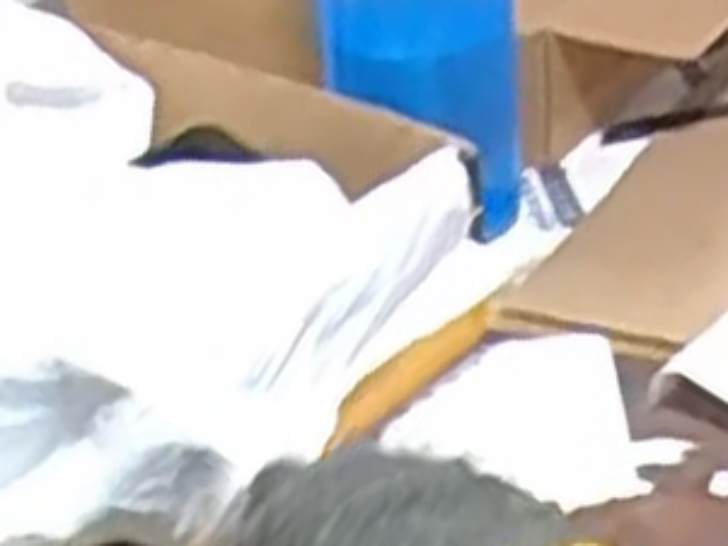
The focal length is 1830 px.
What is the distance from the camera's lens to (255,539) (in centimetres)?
53.3

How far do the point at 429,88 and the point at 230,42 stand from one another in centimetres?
17.4

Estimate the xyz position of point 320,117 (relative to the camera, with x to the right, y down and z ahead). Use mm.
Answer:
(-21, -76, 892)

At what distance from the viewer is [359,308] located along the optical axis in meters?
0.765

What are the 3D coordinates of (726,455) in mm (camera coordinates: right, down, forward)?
(154, 77, 781)

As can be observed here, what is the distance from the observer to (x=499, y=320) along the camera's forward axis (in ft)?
2.989

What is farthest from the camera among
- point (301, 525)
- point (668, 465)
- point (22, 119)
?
point (22, 119)

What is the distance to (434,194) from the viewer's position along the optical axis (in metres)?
0.808

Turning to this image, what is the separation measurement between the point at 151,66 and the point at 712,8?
1.750ft

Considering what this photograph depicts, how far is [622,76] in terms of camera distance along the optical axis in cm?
106.4

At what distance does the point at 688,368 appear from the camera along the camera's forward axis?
2.606ft

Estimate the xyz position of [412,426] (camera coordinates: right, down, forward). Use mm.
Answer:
(21, 68, 815)

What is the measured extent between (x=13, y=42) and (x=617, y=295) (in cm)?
34.2

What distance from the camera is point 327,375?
742 millimetres

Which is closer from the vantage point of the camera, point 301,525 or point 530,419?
point 301,525

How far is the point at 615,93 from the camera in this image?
1.074 m

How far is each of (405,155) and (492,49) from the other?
0.147 metres

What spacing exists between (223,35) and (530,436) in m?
0.395

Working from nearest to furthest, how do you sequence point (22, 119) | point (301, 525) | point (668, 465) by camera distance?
point (301, 525), point (668, 465), point (22, 119)

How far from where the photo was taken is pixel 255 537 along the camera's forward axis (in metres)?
0.533
